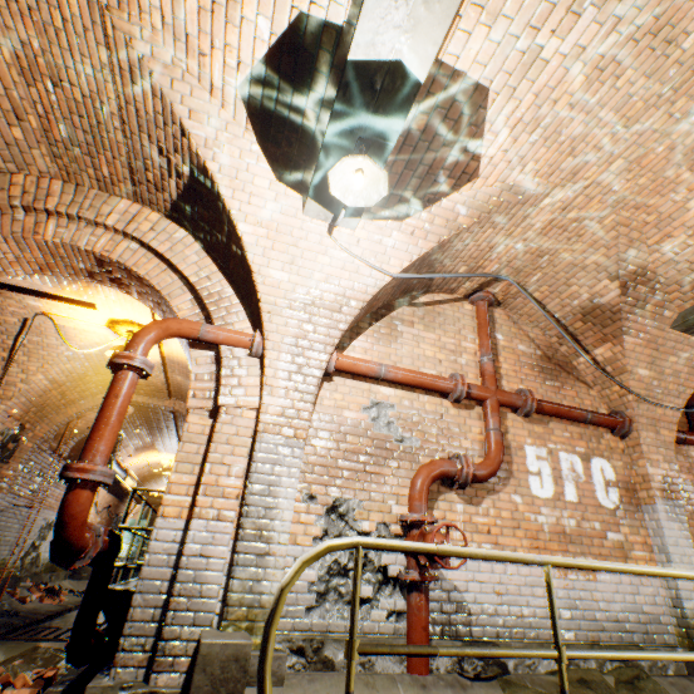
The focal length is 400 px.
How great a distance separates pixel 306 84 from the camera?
3.16m

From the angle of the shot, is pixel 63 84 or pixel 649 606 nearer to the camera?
pixel 63 84

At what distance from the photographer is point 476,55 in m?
2.87

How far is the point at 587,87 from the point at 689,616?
18.5ft

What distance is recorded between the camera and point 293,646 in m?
3.31

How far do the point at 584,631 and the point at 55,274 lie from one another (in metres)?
7.10

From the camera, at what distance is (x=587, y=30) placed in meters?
2.78

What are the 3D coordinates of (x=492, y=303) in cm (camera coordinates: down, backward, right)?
(-63, -569, 211)

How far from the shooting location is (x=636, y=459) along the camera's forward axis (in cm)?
523

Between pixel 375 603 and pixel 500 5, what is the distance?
15.8 feet

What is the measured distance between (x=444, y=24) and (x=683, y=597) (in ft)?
20.5

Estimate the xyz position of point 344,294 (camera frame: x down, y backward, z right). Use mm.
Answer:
(-577, -4387, -20)

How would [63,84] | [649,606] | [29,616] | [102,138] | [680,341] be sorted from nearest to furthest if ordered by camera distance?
[63,84]
[102,138]
[649,606]
[680,341]
[29,616]

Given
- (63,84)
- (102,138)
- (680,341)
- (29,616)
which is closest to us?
(63,84)

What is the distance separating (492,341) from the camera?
219 inches

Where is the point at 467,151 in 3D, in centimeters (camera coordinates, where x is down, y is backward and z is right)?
(-180, -362, 111)

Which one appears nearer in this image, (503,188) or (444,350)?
(503,188)

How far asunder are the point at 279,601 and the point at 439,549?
2.43 ft

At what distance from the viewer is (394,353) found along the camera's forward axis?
4989mm

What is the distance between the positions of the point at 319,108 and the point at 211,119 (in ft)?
3.41

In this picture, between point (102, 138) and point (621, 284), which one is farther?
point (621, 284)

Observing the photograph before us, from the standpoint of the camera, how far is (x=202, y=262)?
460 centimetres

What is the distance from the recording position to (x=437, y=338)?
17.4 ft
